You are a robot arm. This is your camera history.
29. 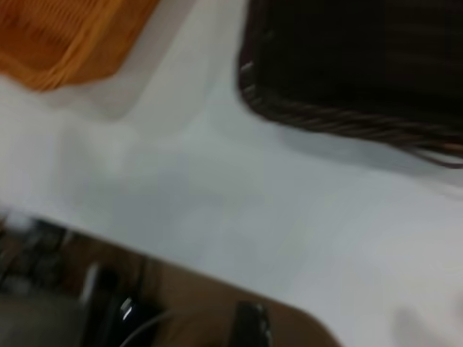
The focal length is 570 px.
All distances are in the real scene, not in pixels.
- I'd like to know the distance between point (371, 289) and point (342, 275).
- About 0.9 inches.
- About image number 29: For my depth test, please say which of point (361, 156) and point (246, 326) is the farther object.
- The farther one is point (361, 156).
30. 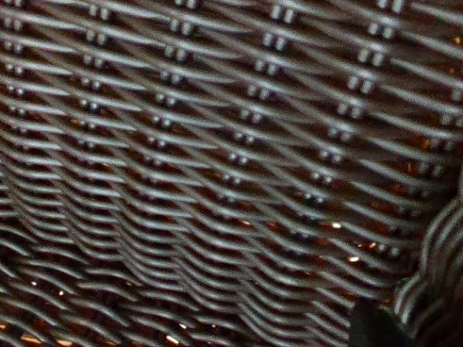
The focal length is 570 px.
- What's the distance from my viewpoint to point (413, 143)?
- Estimated at 5.7 inches.
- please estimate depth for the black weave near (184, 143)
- It's 6.3 inches away.
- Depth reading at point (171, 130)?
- Roughly 6.4 inches from the viewpoint.
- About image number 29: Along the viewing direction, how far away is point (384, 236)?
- The depth is 16.3 inches.
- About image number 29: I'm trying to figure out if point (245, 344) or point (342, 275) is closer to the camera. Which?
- Point (245, 344) is nearer.
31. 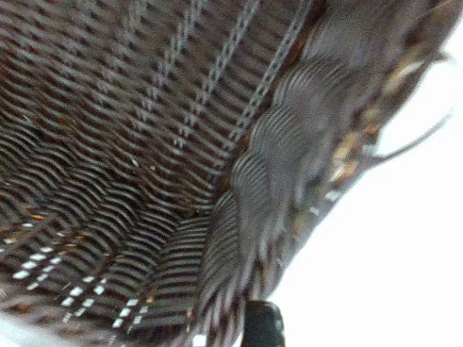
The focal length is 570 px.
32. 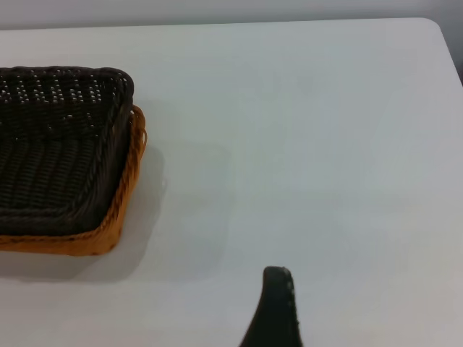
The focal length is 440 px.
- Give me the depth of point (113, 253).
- About 20.2 inches.
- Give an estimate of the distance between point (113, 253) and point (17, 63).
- My estimate is 14.8 inches.
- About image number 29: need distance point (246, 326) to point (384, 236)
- 12.7 inches or so.
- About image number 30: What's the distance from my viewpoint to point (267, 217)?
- That's 6.5 inches.
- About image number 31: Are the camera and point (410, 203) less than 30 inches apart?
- Yes
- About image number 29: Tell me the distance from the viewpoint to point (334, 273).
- About 16.6 inches.
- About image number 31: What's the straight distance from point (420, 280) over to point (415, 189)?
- Best guess: 2.3 inches.
